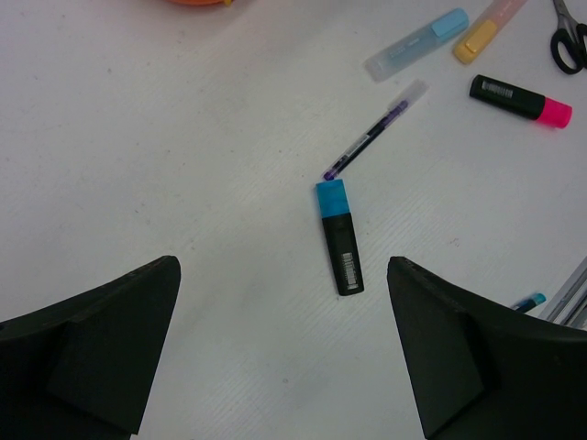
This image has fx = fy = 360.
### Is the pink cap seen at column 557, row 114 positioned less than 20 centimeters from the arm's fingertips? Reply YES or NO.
NO.

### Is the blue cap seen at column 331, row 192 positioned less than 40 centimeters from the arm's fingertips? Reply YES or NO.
YES.

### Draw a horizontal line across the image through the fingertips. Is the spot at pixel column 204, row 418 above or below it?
Below.

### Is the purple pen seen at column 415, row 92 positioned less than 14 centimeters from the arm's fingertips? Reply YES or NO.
NO.

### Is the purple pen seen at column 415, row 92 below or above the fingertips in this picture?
Above.

